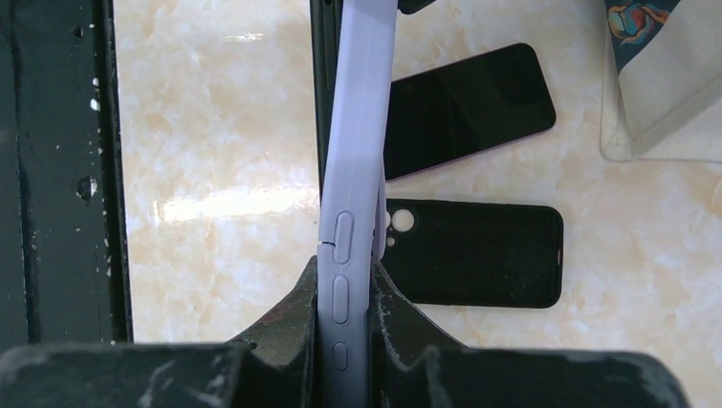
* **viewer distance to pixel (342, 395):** 91 mm.
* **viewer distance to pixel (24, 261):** 309 mm.
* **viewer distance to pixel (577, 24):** 321 mm.
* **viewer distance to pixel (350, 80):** 84 mm.
